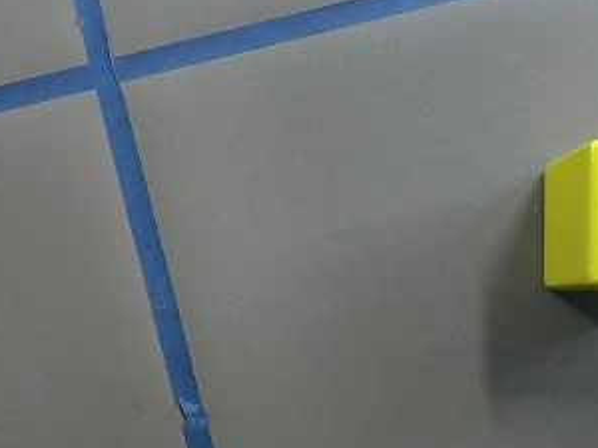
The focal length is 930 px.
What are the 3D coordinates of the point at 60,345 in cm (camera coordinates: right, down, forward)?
(-9.0, 4.6, 34.6)

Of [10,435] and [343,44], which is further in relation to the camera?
[343,44]

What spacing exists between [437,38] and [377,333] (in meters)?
0.12

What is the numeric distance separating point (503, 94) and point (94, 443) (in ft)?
0.68

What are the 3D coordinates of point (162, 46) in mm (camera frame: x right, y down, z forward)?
(-53, -68, 365)

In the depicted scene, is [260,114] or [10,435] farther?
[260,114]

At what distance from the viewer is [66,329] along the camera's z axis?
34.7 cm

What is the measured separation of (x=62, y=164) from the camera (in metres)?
0.36

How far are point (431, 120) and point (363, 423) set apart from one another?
0.12 meters

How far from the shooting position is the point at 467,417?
0.35 meters

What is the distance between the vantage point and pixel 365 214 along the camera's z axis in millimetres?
361

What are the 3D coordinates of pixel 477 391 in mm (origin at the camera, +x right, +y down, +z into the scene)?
(69, 64, 354)

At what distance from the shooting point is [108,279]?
13.81 inches

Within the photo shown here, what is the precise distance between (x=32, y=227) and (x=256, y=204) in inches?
3.36

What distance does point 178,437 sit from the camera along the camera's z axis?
34.4 centimetres

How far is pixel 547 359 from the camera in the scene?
14.06 inches

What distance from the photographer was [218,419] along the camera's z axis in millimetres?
346

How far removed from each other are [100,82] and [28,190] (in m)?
0.05

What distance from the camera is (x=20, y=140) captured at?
14.01 inches

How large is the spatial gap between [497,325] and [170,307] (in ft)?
0.41
